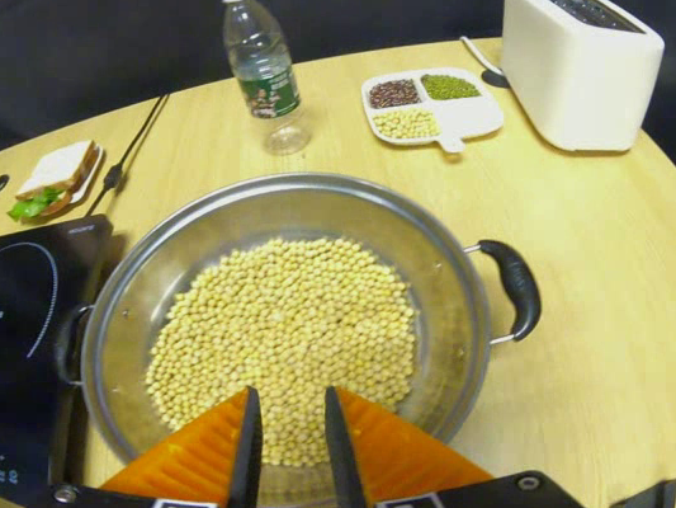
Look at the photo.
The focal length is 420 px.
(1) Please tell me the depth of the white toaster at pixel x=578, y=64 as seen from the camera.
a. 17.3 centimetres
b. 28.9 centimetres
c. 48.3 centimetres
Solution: b
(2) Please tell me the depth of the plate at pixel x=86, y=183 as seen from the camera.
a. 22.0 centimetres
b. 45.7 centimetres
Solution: b
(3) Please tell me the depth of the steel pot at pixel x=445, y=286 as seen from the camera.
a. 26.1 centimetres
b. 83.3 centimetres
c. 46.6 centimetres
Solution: a
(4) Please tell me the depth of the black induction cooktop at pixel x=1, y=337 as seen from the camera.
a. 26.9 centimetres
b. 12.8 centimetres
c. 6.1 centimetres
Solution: a
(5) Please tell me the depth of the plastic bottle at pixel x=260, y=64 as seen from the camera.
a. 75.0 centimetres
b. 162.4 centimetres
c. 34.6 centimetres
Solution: c
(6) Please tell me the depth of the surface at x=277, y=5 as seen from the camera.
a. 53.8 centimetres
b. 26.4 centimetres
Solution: a
